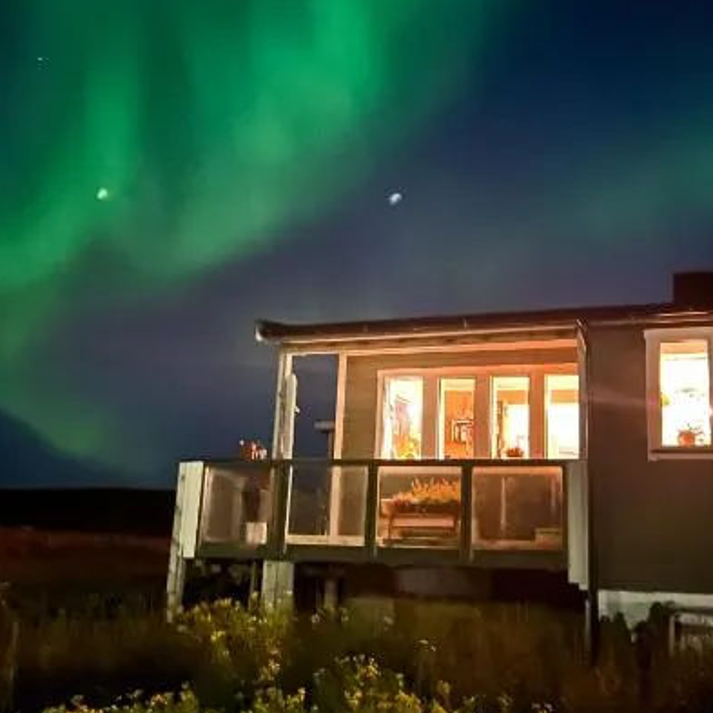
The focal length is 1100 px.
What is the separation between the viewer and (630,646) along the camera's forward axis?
12910 millimetres

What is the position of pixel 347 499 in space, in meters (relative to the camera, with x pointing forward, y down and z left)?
(14.95, 1.93, 0.12)

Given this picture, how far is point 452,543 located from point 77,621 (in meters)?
4.84

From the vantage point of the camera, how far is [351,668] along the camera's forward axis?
10.7m

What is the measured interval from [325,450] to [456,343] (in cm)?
641

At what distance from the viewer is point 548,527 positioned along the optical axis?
1386 cm

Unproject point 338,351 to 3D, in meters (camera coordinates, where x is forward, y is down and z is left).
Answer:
(16.71, -0.08, 0.27)

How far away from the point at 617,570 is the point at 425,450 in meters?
4.06

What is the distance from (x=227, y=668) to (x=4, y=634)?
4.16 m

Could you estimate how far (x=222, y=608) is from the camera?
13629 mm

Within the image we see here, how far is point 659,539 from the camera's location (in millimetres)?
13653

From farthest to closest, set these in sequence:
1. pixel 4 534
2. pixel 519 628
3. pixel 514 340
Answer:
pixel 4 534 → pixel 514 340 → pixel 519 628

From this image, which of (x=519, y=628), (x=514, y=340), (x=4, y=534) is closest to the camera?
(x=519, y=628)

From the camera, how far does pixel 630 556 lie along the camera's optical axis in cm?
1376

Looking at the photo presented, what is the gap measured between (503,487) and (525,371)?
2.85 metres

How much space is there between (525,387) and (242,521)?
4639 millimetres

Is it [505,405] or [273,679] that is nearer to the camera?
[273,679]

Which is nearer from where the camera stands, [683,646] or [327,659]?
[327,659]

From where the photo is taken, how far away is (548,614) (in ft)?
44.6

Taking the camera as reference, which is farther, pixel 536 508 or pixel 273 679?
pixel 536 508

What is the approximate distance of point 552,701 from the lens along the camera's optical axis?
31.6 ft

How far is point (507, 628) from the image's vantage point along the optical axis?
41.6 feet

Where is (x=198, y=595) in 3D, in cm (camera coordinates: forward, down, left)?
(1653, 352, 231)
